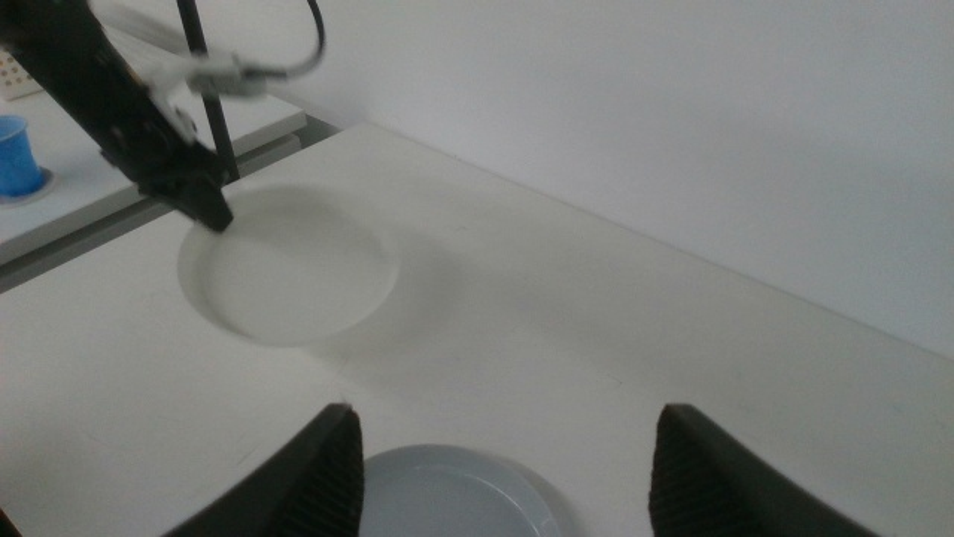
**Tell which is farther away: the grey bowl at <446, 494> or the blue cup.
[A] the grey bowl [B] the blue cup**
[B]

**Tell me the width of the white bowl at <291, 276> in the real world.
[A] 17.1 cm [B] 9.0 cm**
[A]

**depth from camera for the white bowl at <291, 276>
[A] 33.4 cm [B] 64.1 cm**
[B]

